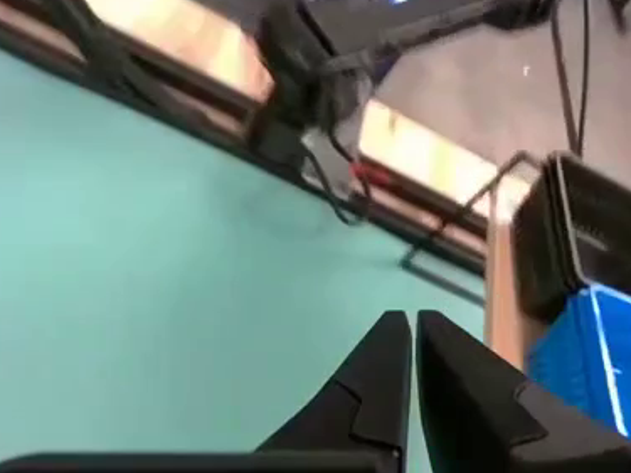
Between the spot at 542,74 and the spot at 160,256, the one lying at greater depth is the spot at 542,74.
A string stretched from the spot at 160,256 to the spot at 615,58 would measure 3756 mm.
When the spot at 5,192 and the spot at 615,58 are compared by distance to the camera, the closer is the spot at 5,192.
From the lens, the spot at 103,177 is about 452 mm away.
